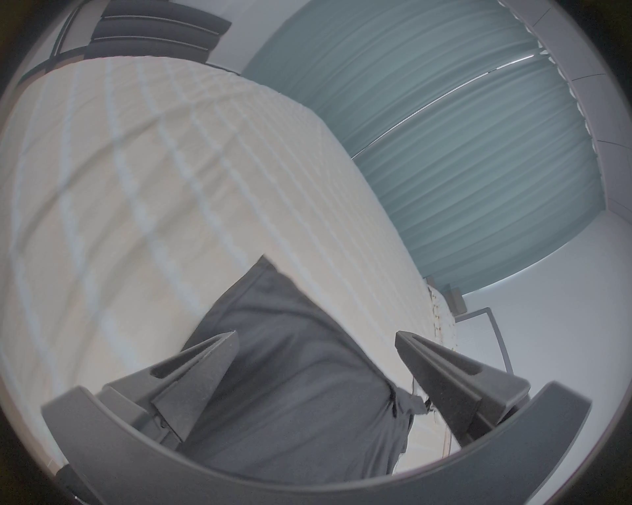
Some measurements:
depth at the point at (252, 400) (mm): 130
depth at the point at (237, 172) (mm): 249
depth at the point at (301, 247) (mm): 294
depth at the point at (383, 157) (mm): 1232
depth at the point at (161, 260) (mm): 131
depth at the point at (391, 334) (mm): 424
